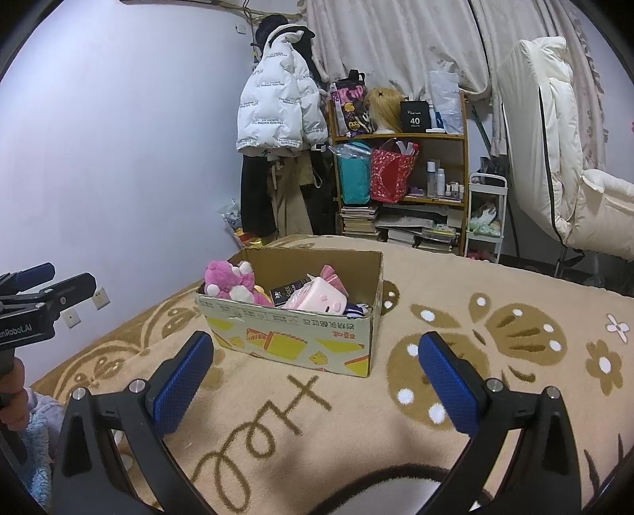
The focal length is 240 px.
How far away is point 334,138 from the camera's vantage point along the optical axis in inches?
45.46

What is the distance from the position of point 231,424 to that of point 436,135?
122.7 centimetres

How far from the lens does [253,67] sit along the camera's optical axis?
1.258m

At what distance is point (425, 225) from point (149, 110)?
156.4 cm

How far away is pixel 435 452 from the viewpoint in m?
0.176

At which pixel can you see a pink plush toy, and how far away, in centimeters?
(230,283), 31.7 centimeters

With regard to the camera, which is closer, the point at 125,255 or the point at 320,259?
the point at 320,259

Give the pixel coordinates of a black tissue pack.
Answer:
(287, 295)

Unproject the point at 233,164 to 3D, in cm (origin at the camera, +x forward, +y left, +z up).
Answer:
(134.0, 50.3, 59.2)

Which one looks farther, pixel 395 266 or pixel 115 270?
pixel 115 270

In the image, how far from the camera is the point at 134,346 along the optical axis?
373mm

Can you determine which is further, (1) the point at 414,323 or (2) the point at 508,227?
(2) the point at 508,227

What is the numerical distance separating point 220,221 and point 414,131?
1173 mm

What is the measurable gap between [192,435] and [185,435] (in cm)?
1.1

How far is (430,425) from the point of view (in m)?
0.208

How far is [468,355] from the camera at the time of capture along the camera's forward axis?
0.916 ft

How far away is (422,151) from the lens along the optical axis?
113.1 cm

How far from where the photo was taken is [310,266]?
39.9 cm

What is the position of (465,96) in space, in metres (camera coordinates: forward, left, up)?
(0.827, -0.738, 0.818)

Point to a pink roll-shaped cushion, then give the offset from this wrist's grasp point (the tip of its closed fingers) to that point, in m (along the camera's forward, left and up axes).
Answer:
(317,299), offset (0.163, -0.001, -0.008)
